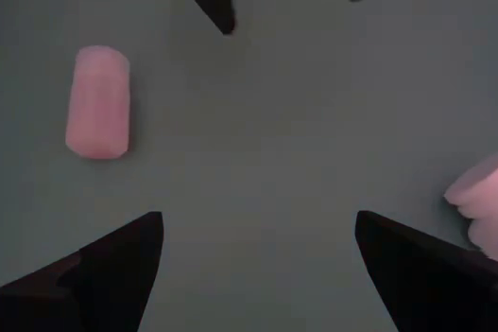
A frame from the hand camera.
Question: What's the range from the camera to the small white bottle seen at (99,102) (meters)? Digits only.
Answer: 0.167

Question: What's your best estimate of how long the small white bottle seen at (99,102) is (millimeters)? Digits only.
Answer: 67

